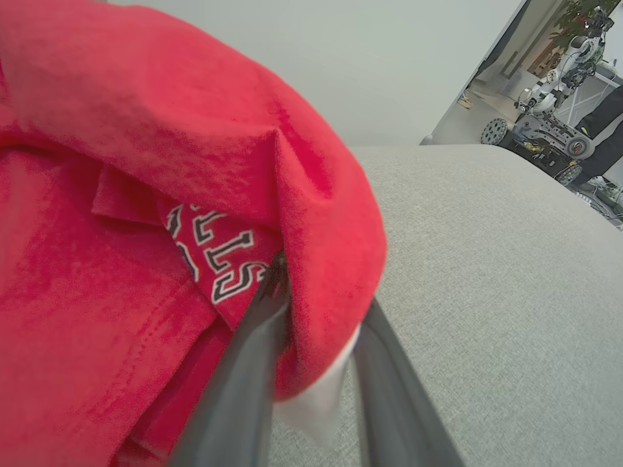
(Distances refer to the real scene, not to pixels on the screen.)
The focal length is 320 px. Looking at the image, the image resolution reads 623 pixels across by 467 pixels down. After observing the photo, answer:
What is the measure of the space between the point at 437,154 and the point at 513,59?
13.537 ft

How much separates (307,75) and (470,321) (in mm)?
533

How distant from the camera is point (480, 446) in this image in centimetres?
18.2

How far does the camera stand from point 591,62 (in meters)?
1.75

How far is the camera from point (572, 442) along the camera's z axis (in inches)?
8.23

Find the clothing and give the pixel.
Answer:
(81, 227)

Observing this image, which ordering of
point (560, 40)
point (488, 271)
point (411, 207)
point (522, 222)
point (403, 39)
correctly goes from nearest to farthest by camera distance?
1. point (488, 271)
2. point (411, 207)
3. point (522, 222)
4. point (403, 39)
5. point (560, 40)

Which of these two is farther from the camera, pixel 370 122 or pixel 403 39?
pixel 370 122

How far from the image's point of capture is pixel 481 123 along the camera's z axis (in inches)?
96.56

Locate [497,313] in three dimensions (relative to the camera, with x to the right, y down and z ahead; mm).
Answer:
(162, 70, 278)

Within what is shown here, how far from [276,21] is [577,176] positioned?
2.37 meters

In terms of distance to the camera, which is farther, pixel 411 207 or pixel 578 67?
pixel 578 67

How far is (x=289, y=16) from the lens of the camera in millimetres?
506

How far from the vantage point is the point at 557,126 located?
74.54 inches

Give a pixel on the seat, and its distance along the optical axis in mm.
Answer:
(503, 292), 302 mm

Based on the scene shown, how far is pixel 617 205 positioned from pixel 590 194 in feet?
0.57

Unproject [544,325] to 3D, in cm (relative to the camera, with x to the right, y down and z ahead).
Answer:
(21.3, 8.5, 29.1)

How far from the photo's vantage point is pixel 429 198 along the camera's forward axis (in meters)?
0.39

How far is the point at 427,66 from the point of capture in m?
0.79
